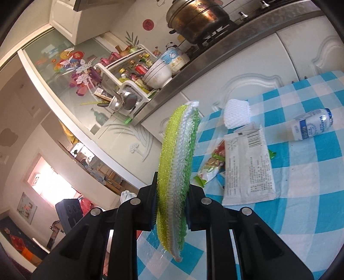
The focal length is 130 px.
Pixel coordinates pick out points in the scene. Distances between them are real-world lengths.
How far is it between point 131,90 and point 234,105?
503 mm

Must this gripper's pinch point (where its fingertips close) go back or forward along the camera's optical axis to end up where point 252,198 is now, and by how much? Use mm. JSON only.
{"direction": "forward", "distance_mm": 46}

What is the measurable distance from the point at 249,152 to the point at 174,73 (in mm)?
516

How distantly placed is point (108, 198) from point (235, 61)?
2843mm

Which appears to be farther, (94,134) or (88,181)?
(88,181)

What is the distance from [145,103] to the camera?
0.637m

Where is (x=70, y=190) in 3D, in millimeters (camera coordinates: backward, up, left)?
(-3175, -1554, 3372)

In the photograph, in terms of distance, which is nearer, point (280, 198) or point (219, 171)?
point (280, 198)

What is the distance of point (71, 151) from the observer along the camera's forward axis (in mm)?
3498

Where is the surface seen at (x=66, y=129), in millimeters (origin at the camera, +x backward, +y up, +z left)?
(-622, 81, 654)

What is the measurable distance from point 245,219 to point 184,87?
0.487 meters

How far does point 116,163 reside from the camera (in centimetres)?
73.1

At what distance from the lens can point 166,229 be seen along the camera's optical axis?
0.273ft

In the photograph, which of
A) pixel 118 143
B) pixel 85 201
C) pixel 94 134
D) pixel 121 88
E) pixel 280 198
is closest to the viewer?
pixel 280 198

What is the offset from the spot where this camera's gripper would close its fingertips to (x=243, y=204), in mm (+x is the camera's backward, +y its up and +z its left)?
(-55, -68, -117)

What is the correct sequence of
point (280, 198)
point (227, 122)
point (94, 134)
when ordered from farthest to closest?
point (94, 134) > point (227, 122) > point (280, 198)

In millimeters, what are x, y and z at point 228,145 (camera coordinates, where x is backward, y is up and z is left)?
(-254, -6, -113)

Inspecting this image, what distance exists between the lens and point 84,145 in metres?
0.638

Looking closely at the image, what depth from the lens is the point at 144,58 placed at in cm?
70.6

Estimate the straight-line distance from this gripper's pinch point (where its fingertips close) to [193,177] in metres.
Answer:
0.217

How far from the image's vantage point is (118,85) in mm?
599

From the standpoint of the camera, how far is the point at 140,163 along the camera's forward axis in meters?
0.851

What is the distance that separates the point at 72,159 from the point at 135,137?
204.6 cm

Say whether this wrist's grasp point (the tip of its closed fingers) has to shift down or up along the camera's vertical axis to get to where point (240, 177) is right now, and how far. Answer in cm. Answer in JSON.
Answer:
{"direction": "down", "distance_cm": 2.4}

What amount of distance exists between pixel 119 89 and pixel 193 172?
55.6 centimetres

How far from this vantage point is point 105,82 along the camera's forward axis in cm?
58.6
